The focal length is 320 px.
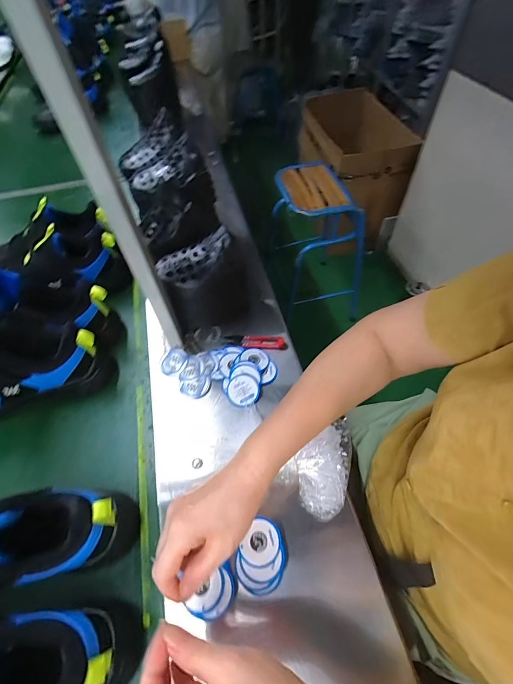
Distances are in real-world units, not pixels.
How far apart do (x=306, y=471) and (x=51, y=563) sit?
0.952ft

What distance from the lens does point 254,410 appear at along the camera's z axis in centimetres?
46.8

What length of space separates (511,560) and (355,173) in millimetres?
1644

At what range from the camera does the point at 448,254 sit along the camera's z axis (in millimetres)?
1454

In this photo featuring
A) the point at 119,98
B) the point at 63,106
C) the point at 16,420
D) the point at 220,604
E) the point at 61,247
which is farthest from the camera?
the point at 119,98

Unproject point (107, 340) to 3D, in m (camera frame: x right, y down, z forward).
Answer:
(-0.269, -0.003, 0.580)

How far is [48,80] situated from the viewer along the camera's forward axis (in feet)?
0.783

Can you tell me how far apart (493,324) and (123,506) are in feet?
1.527

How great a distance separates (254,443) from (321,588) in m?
0.536

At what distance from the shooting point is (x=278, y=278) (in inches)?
61.14

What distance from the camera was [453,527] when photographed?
26.2 centimetres

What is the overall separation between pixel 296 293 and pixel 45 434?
4.258ft

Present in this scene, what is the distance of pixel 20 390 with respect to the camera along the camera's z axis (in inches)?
18.96

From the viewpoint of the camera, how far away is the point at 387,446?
0.450 meters

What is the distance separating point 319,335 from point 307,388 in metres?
1.275

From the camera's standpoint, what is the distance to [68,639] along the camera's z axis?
0.956 feet

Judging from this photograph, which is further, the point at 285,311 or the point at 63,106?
the point at 285,311

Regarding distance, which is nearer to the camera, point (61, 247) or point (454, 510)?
point (454, 510)

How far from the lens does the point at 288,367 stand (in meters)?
0.509

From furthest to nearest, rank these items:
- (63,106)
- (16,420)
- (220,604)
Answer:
(16,420)
(220,604)
(63,106)

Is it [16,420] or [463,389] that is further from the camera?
[16,420]

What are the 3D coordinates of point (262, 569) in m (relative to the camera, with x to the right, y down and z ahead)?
(0.006, 0.250, 0.352)

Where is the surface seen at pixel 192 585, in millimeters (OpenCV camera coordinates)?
(-55, 210, 276)
